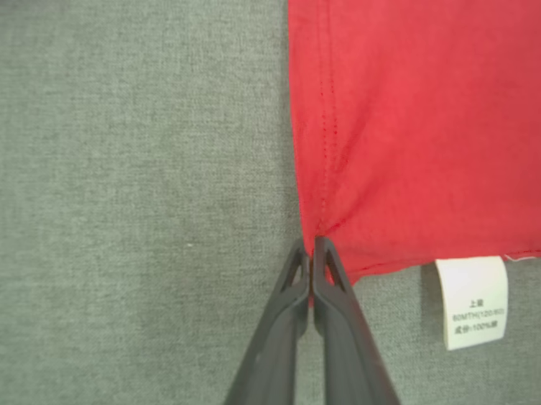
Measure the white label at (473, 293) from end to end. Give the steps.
True span ~ 3.1 cm
Edge pixels: (470, 258), (479, 344)
Span in pixels = sqrt((479 - 470)**2 + (344 - 258)**2) = 86 px
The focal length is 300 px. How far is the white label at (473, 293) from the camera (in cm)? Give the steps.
Distance from the camera = focal length * true span / span in pixels = 300 * 3.1 / 86 = 10.8 cm
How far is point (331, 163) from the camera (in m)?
0.11
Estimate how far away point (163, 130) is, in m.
0.11
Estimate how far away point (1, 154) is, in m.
0.10
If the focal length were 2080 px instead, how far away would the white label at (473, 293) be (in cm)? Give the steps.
Distance from the camera = focal length * true span / span in pixels = 2080 * 3.1 / 86 = 75.0 cm
